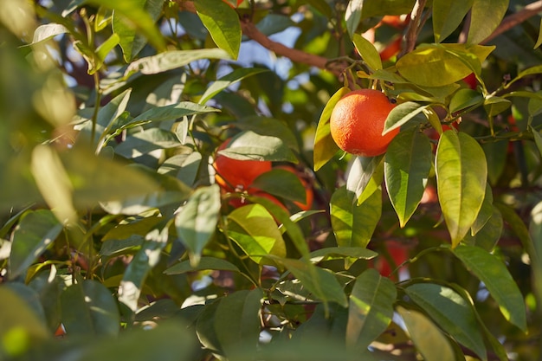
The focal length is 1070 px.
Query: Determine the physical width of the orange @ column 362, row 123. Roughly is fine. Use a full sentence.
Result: The physical width of the orange @ column 362, row 123 comes out to 7 cm.
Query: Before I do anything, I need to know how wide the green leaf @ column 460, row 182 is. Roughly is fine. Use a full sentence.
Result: To fit around the green leaf @ column 460, row 182, the fingers should spread 5 cm.
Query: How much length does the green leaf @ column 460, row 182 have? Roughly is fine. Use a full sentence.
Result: The object referred to as the green leaf @ column 460, row 182 is roughly 11 cm long.
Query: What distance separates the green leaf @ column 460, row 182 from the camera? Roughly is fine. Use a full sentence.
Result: From the viewpoint of this photo, the green leaf @ column 460, row 182 is 101 cm away.
